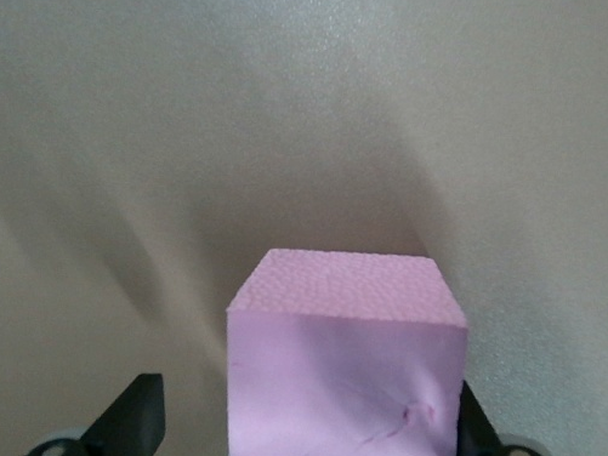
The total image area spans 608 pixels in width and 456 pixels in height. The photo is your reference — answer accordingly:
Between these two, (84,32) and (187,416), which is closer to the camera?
(84,32)

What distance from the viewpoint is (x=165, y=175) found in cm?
17.4

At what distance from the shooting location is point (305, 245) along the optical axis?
6.82 inches

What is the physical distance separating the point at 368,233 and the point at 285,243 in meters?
0.03

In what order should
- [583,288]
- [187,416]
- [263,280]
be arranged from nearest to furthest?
[263,280] < [583,288] < [187,416]

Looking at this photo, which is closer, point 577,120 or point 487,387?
point 577,120

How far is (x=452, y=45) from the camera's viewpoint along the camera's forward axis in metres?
0.15

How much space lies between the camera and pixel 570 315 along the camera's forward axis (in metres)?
0.17

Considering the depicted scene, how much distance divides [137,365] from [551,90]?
7.27 inches

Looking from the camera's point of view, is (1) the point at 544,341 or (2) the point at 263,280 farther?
(1) the point at 544,341

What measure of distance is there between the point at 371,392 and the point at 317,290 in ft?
0.10

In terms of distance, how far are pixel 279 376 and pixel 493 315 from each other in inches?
3.66

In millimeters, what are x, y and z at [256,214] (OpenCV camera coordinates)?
(-17, -5, 173)

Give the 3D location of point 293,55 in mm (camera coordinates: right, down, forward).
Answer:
(-4, -59, 160)

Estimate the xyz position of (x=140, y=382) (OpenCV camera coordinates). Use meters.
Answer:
(-0.049, 0.046, 0.144)

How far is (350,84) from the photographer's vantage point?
160mm

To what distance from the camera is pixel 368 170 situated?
0.17m

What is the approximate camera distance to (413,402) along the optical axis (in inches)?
4.57

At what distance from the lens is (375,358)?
115 millimetres

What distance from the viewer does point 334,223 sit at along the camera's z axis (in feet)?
0.56

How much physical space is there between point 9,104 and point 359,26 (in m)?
0.13

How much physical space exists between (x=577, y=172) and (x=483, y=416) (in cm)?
9.1

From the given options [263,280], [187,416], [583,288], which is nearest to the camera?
[263,280]
